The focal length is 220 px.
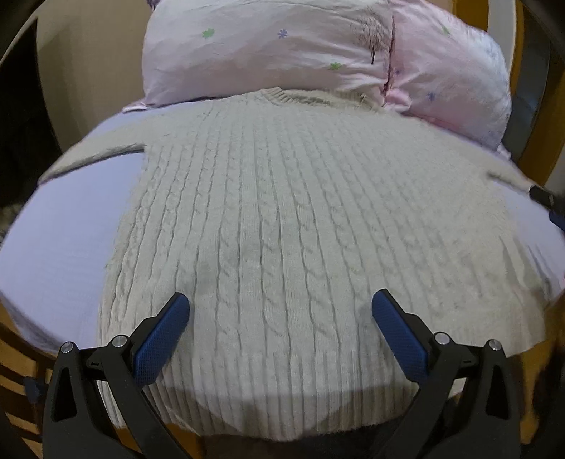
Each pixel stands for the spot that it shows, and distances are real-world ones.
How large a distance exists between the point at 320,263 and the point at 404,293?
0.195 ft

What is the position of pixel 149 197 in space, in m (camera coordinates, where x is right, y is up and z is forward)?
(-0.113, 0.028, 0.163)

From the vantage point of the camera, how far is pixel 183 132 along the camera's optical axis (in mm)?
257

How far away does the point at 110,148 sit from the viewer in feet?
0.759

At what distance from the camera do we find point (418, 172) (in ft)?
0.744

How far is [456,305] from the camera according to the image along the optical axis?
0.373ft

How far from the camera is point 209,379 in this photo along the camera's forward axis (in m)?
0.087

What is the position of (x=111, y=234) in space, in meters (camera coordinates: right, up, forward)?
(-0.136, -0.003, 0.139)

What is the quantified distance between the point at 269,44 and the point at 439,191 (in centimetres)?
36.0

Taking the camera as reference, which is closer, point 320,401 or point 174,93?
point 320,401

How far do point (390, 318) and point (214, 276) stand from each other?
0.099 meters

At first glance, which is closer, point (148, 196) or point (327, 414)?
point (327, 414)

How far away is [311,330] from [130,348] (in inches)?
3.46

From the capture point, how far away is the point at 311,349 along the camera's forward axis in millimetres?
101

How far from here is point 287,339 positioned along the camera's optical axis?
104 mm

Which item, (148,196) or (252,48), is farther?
(252,48)

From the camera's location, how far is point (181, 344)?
0.097m
